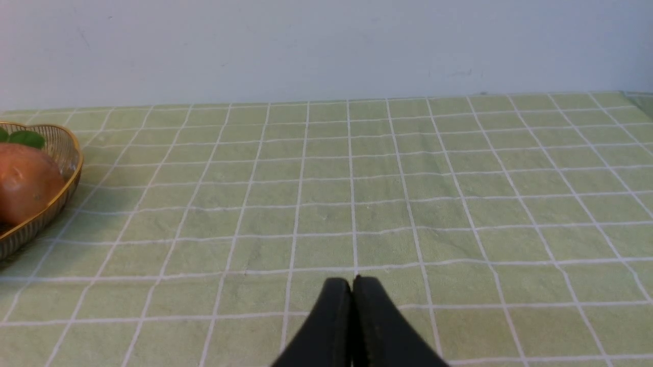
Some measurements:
Could you check which is nearer to the camera, the spot at [553, 164] or the spot at [496, 225]? Answer in a sentence.
=> Of the spot at [553, 164] and the spot at [496, 225], nearest the camera position is the spot at [496, 225].
What distance is the spot at [287, 192] from the camera at? Answer in a sentence.
=> In camera coordinates, the spot at [287, 192] has a depth of 0.430 m.
Am I right that the spot at [524, 293] is closer to the camera than the spot at [213, 232], or not?
=> Yes.
The spot at [32, 255] and the spot at [427, 167]: which one is nearer to the camera? Answer in a sentence.
=> In this photo, of the spot at [32, 255] and the spot at [427, 167], the one closer to the camera is the spot at [32, 255].
How much distance lies between the spot at [213, 232] and the spot at [553, 164], point to point? Answer in a sentence.
=> Measured in 3D, the distance from the spot at [213, 232] to the spot at [553, 164] is 0.324 m.
How far is it from the spot at [427, 167] over to the spot at [496, 225]? Answer in a sentence.
=> The spot at [427, 167] and the spot at [496, 225] sit about 0.099 m from each other.
